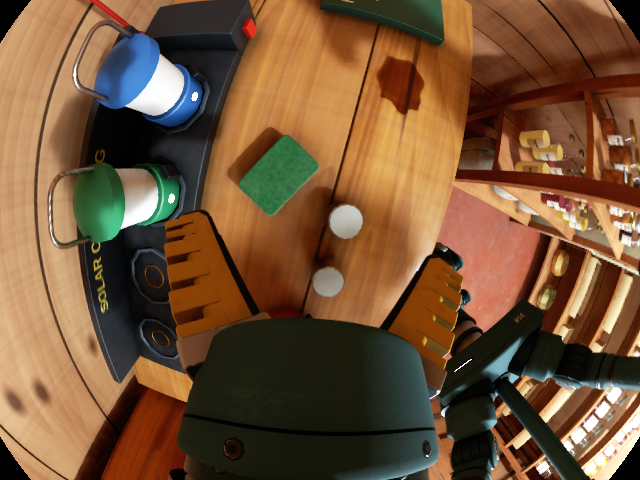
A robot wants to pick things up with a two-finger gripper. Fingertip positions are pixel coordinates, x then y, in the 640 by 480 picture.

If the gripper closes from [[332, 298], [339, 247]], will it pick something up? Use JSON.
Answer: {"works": true}

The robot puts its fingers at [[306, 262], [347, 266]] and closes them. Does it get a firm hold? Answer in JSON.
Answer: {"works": true}

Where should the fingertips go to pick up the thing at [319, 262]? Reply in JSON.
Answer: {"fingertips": [[304, 279], [347, 267]]}

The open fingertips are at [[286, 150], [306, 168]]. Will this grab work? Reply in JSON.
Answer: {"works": false, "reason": "too_narrow"}

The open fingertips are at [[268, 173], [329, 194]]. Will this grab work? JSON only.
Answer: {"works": false, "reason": "finger_hits_object"}

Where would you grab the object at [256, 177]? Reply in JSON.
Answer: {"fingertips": [[257, 154], [301, 197]]}

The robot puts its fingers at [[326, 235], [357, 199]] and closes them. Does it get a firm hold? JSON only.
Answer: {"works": true}

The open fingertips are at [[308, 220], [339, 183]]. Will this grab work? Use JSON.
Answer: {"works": false, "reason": "slips"}

